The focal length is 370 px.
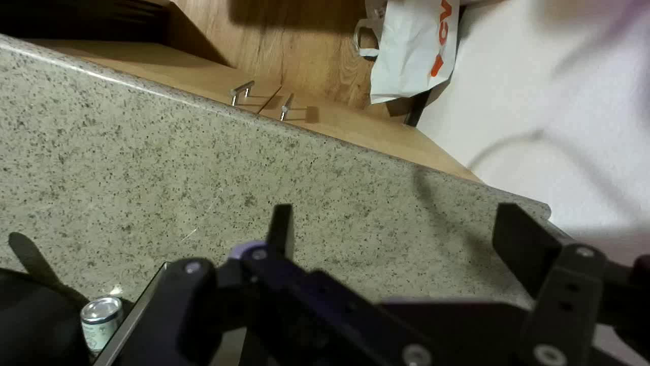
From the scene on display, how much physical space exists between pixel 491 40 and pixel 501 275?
588 mm

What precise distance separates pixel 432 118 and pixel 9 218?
1.01 meters

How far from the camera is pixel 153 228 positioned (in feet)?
1.71

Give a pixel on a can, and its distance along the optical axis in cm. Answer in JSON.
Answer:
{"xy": [101, 320], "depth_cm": 52.2}

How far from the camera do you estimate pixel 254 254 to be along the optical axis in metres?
0.11

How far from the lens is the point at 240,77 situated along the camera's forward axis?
1.04 metres

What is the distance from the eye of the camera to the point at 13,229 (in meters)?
0.52

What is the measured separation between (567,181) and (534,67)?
260 mm

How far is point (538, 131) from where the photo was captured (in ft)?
2.08

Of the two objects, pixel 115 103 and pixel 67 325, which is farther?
pixel 67 325

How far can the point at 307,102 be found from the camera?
1.02m

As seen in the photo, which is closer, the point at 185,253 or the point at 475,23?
the point at 185,253

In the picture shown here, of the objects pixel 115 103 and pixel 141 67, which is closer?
pixel 115 103

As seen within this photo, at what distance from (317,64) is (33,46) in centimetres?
87.0

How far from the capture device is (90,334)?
523mm

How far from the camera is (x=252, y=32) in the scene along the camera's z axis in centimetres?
119.0

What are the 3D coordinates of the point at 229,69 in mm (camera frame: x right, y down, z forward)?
(-286, -334, 1094)

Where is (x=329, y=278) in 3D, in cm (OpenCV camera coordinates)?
(0.1, 2.5, 9.7)
